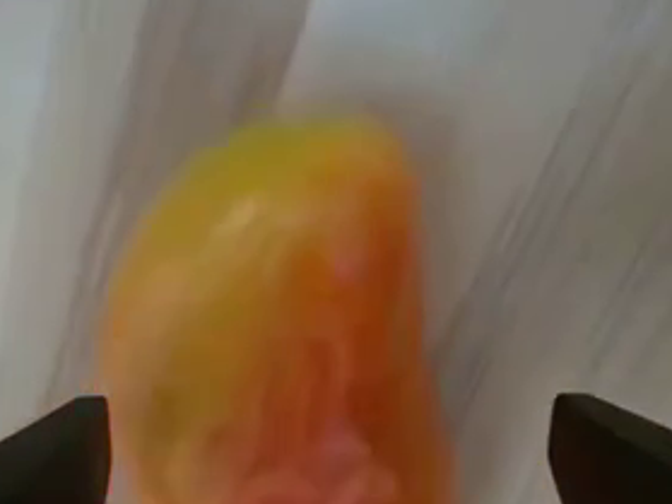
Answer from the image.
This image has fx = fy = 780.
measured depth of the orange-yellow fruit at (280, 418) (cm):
11.5
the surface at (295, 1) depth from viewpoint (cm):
13.4
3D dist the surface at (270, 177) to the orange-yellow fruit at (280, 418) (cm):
3.5
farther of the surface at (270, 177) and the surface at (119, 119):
surface at (119, 119)
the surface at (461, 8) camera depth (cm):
13.0
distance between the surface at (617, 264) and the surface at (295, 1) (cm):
7.3
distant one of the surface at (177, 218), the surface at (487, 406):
surface at (487, 406)
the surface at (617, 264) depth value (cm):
14.2
